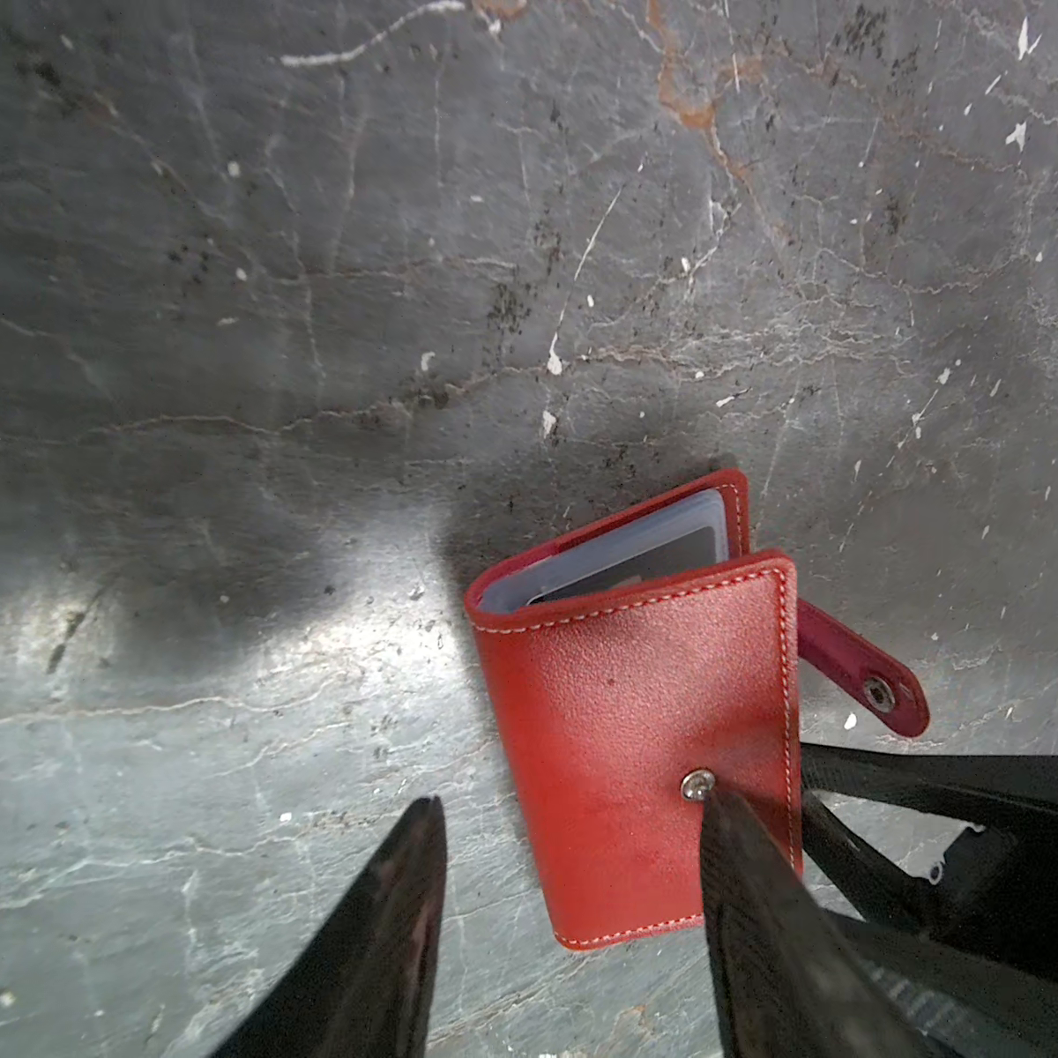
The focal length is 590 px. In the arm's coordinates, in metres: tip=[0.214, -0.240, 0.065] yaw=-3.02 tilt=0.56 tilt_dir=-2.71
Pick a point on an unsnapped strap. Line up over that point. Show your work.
Unsnapped strap: at (866, 677)
Going straight down, the gripper lands at: (451, 673)
Offset right in the picture ~ 0.099 m
Offset up in the picture ~ -0.012 m
Picture right, in the arm's axes = (cos(yaw), sin(yaw)) = (cos(-3.02), sin(-3.02)) = (-0.993, -0.121)
Picture up, in the arm's axes = (-sin(yaw), cos(yaw)) = (0.121, -0.993)
Move = offset right * picture right + offset up * picture up = 0.099 * (-0.993, -0.121) + (-0.012) * (0.121, -0.993) = (-0.100, 0.000) m
Goal = tip + move = (0.214, -0.240) + (-0.100, 0.000) = (0.114, -0.240) m
Distance to move = sqrt((-0.100)**2 + 0.000**2) = 0.100 m
Lined up before the move (within 0.02 m)? 0.100 >= 0.02, so no
